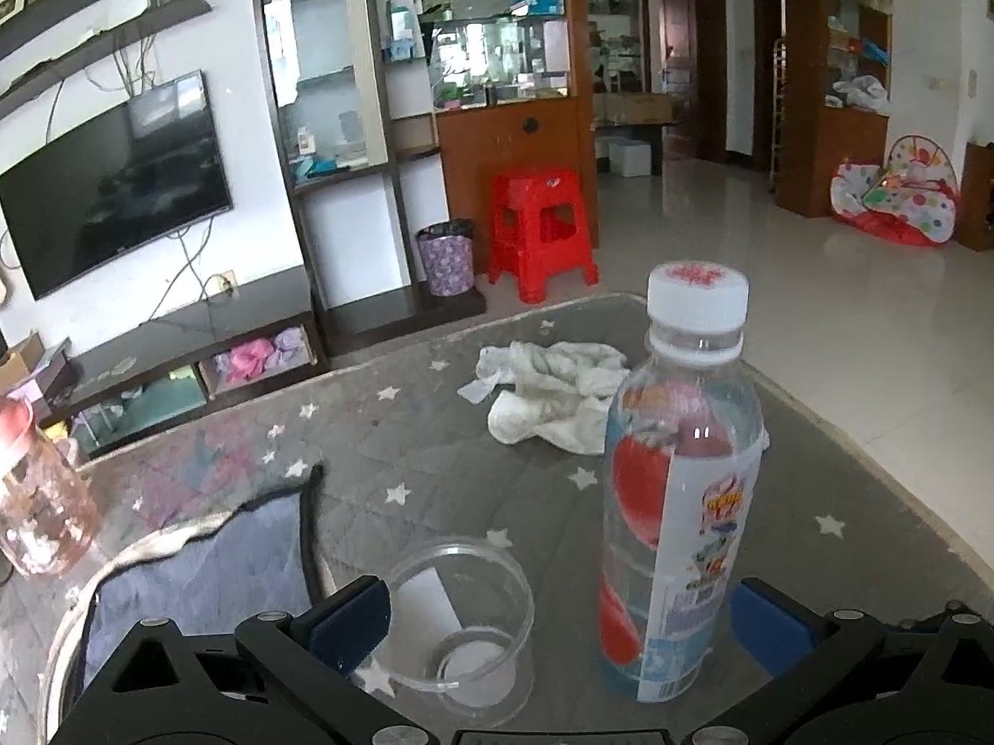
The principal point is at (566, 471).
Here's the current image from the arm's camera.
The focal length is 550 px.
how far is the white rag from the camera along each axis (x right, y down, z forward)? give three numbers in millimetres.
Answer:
[9, -64, 499]
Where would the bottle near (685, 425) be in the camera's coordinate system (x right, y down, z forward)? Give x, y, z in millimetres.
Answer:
[40, -8, 169]
